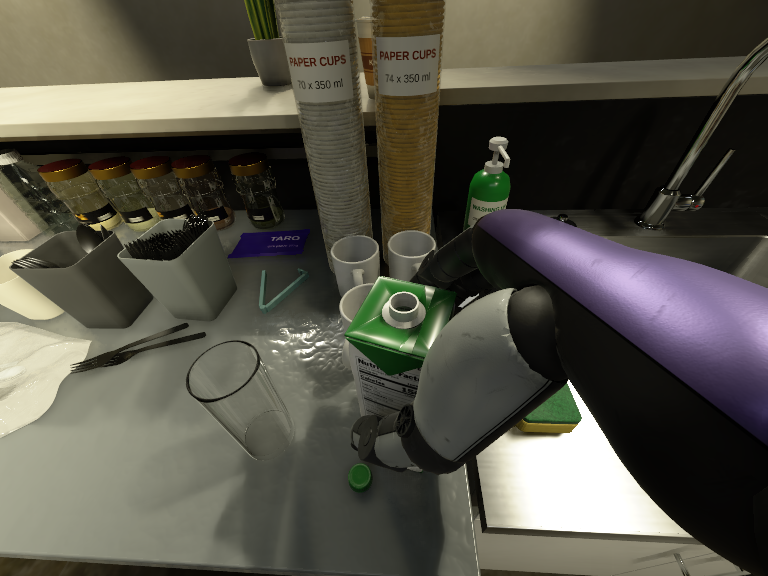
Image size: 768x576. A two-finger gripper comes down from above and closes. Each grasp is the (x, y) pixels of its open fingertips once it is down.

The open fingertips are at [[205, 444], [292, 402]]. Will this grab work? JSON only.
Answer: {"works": false, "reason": "slips"}

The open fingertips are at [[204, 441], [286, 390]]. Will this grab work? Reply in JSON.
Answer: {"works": false, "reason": "slips"}

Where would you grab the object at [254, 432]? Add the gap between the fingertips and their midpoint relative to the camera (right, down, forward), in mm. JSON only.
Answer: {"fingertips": [[190, 416], [273, 358]], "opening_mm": 86, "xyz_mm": [-146, 96, 304]}

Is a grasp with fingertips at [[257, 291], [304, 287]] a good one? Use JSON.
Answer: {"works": true}

